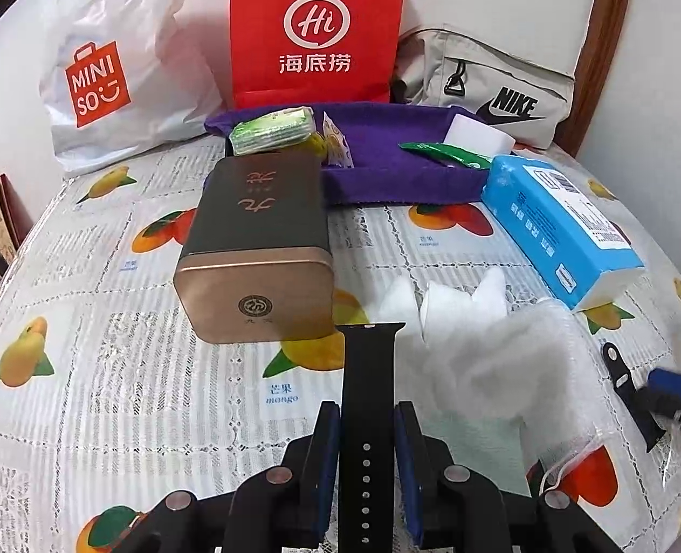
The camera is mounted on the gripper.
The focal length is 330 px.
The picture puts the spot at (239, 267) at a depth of 150 mm.
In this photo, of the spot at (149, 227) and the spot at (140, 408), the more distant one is the spot at (149, 227).
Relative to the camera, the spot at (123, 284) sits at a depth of 217 mm.
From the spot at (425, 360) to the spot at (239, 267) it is 110 mm.
